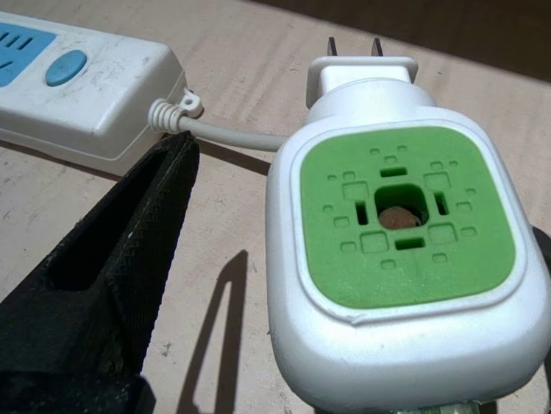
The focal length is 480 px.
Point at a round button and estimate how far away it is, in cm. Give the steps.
Pixel: (68, 64)
Endpoints: (46, 82), (84, 53)
Size in the image = sqrt((84 - 46)^2 + (82 - 53)^2) = 48 px
Real size: about 1.9 cm
Depth = focal length * real size / size in the image = 480 * 1.9 / 48 = 19.0 cm
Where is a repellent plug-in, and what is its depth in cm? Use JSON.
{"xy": [414, 307], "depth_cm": 7.6}
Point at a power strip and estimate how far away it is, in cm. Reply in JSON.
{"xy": [48, 86], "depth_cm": 18.8}
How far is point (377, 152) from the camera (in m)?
0.094
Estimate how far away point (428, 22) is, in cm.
24.6
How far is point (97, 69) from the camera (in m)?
0.191
